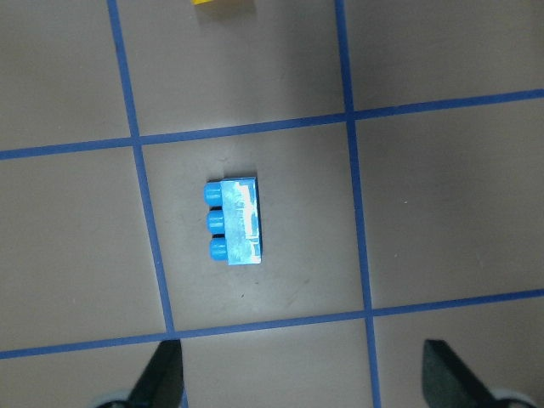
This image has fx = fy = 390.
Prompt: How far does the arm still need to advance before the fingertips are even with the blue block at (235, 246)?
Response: 26.9 centimetres

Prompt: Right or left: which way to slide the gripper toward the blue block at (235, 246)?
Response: left

